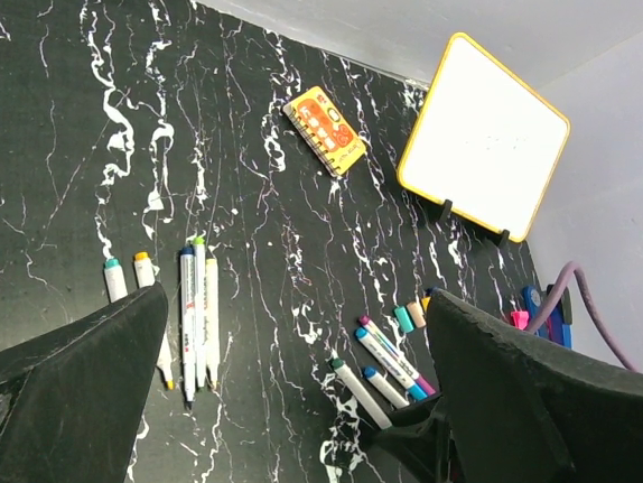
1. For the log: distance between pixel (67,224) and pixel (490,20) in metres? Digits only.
0.629
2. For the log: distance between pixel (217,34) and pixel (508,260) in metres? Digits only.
0.566
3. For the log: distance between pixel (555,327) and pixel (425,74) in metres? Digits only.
0.459
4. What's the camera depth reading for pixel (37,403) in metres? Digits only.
0.075
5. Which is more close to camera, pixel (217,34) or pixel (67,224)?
pixel (67,224)
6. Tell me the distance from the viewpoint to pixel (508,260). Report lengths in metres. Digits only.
0.748
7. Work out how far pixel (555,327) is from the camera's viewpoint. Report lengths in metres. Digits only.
0.704
